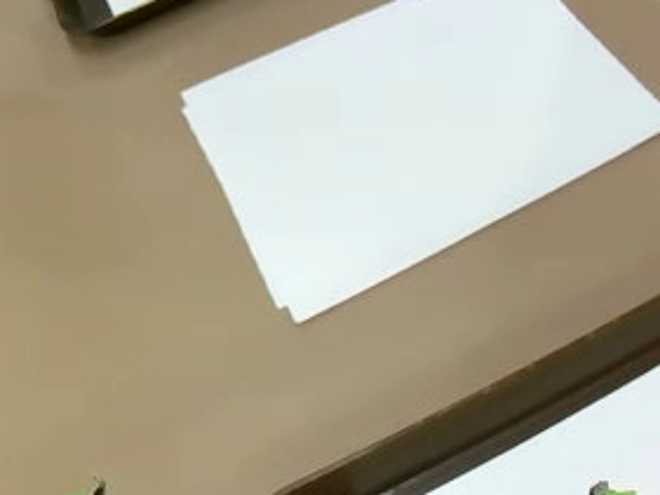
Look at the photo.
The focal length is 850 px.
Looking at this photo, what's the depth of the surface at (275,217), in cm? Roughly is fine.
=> Around 56 cm.
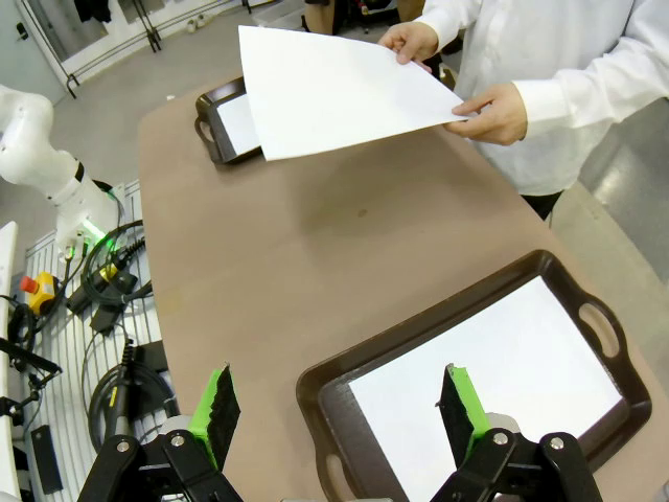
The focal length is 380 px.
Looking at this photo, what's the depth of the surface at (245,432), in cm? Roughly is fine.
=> Around 43 cm.
